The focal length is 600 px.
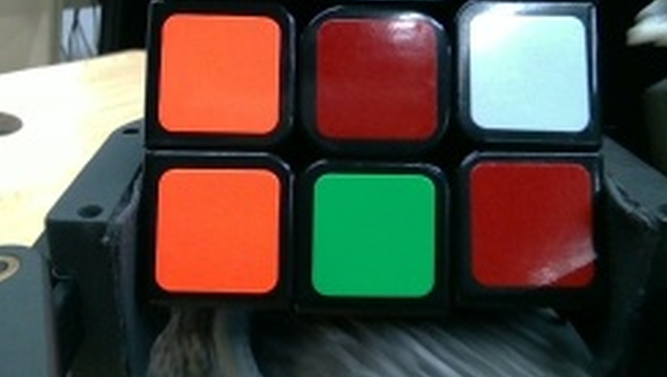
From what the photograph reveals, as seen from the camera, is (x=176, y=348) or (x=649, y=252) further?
(x=176, y=348)

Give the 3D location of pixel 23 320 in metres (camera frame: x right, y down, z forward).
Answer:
(-0.033, 0.014, 0.061)

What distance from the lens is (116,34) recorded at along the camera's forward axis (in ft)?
4.838

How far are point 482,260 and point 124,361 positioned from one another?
50 millimetres

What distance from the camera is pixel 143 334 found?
83 mm

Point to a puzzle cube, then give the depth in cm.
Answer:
(375,88), 8.2 cm

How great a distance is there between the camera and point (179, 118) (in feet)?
0.268

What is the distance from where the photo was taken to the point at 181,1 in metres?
0.081

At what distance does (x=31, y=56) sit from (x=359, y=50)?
2.033 meters

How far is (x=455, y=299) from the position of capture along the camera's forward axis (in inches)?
3.33

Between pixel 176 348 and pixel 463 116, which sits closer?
pixel 463 116

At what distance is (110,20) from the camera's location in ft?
4.797

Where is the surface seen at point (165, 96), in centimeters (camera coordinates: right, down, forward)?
(-2.4, -1.3, 8.1)

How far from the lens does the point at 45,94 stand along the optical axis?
1.696 ft

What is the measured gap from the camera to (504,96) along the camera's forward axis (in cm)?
8.4

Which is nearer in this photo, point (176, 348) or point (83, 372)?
point (83, 372)

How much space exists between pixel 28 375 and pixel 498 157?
0.206ft

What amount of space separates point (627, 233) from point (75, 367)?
75mm
